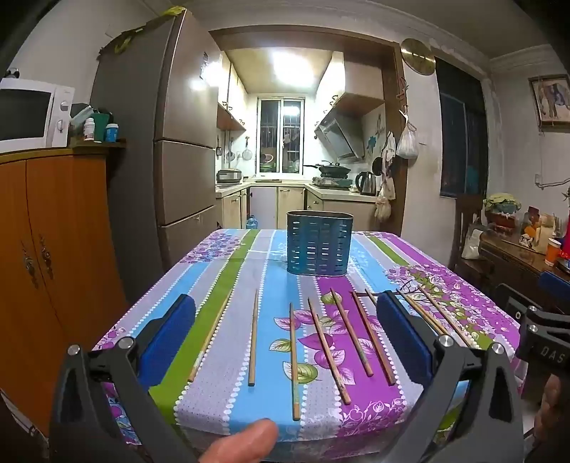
**Question:** How far is the tall fridge near <167, 135> from where the picture was taken?
A) 0.2 m
B) 1.5 m
C) 0.7 m
D) 0.3 m
**Answer:** C) 0.7 m

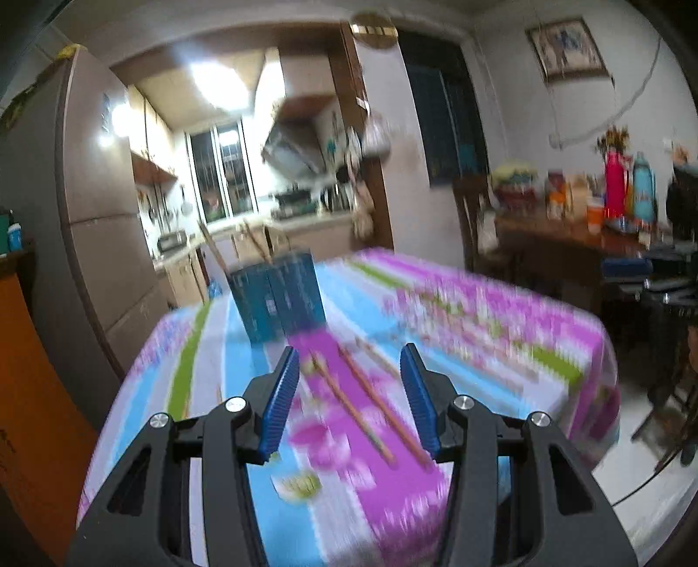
**Question:** How far is the spot at <432, 77> from where the picture was taken?
A) 0.7 m
B) 3.1 m
C) 1.5 m
D) 0.4 m
**Answer:** C) 1.5 m

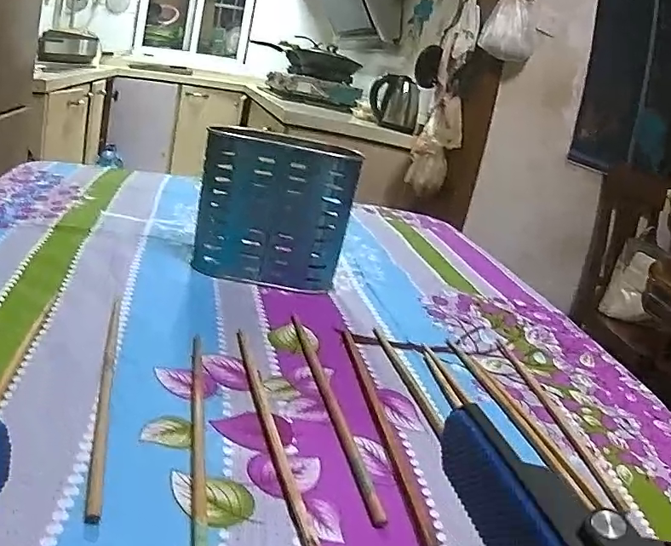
**Question:** How far is the blue perforated utensil holder near <275, 209> from where the picture was taken?
A) 1.0 m
B) 0.2 m
C) 2.1 m
D) 0.5 m
**Answer:** D) 0.5 m

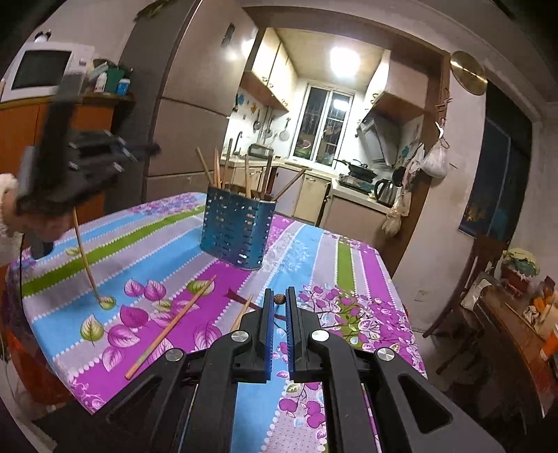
**Question:** How far is the blue metal holder near <237, 232> from where the picture was taken?
A) 0.4 m
B) 0.7 m
**Answer:** A) 0.4 m

